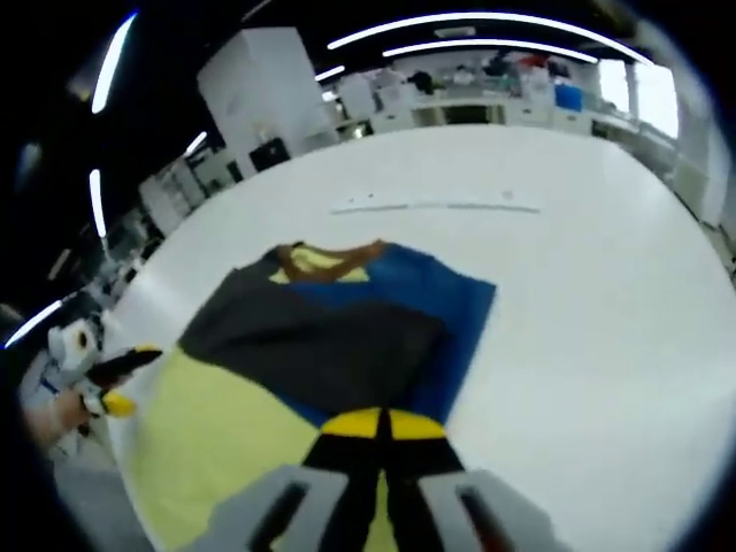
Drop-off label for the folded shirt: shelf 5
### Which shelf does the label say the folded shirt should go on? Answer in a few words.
Shelf 5

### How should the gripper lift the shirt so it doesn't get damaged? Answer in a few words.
Pinch an edge gently and lift slowly.

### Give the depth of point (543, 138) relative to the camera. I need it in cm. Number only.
42.6

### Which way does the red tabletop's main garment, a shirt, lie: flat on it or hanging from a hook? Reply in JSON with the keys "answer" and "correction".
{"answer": "flat on it", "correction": "the tabletop is white, not red"}

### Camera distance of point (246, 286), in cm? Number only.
27.5

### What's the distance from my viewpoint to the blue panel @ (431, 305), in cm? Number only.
18.1

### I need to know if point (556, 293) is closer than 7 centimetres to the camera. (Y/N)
N

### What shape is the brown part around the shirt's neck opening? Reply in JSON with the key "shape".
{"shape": "curved"}

